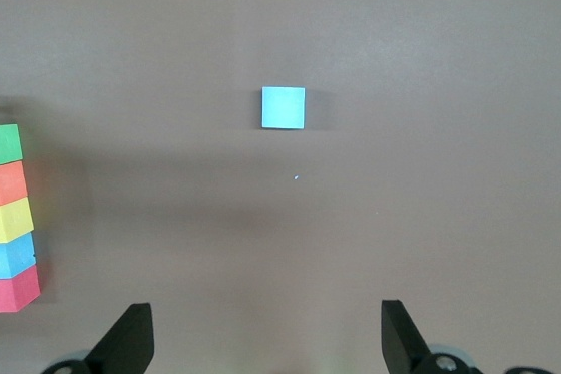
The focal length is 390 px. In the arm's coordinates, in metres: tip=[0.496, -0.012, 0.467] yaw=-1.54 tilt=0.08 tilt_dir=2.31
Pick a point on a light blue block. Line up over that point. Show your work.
Light blue block: pixel (283, 102)
Spot straight below the gripper: (300, 155)
Gap right in the picture ≈ -0.023 m
Gap up in the picture ≈ 0.084 m
Picture right, in the arm's axes = (cos(yaw), sin(yaw)) = (cos(-1.54), sin(-1.54)) = (0.031, -1.000)
Picture up, in the arm's axes = (-sin(yaw), cos(yaw)) = (1.000, 0.031)
Move = gap right · picture right + gap up · picture up = -0.023 · (0.031, -1.000) + 0.084 · (1.000, 0.031) = (0.083, 0.026) m
New position = tip + move = (0.496, -0.012) + (0.083, 0.026) = (0.579, 0.014) m
Length of the move = √(0.083² + 0.026²) = 0.087 m
Lined up before moving (within 0.02 m)? 0.087 ≥ 0.02, so no
